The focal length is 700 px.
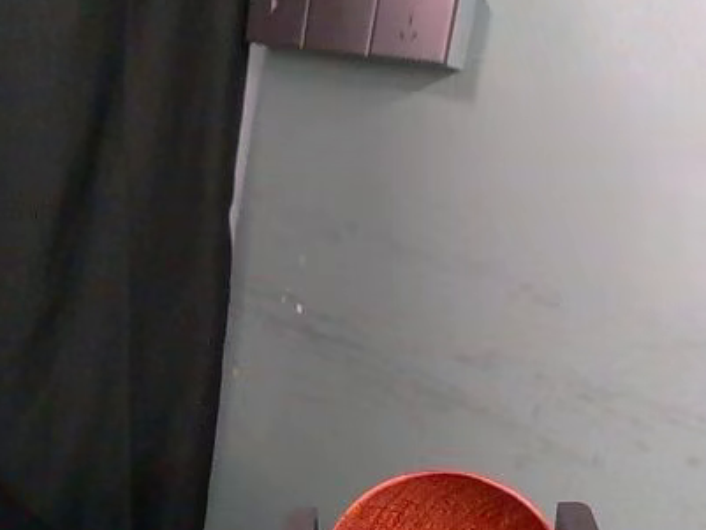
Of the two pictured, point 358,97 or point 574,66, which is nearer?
point 574,66

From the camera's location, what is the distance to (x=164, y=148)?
803 millimetres

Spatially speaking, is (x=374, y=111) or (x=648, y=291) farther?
(x=374, y=111)

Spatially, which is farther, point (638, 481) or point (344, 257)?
point (344, 257)

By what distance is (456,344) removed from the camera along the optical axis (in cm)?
70.8

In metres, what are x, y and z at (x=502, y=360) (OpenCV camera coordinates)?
(0.149, 0.094, 0.680)

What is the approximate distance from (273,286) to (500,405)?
0.31 meters

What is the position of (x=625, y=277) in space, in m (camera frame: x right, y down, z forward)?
(0.242, 0.011, 0.603)

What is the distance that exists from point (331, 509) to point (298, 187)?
1.254ft

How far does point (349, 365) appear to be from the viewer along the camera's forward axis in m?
0.79

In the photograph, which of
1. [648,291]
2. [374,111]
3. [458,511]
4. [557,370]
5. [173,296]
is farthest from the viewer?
[173,296]

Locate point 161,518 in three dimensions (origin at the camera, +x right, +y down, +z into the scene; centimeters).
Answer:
(-24.9, 33.1, 91.0)

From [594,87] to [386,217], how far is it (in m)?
0.25

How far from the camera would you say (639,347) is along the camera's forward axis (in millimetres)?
601

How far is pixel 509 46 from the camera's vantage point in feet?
2.11

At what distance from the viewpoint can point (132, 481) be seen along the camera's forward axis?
0.90 meters

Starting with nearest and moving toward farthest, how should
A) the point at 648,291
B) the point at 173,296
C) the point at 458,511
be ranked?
the point at 458,511 → the point at 648,291 → the point at 173,296

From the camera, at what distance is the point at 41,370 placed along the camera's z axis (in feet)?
2.67

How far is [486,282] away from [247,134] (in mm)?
351

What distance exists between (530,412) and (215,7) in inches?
21.49

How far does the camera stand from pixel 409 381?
744 mm

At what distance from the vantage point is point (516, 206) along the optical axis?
658 millimetres

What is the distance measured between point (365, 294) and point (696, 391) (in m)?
0.35
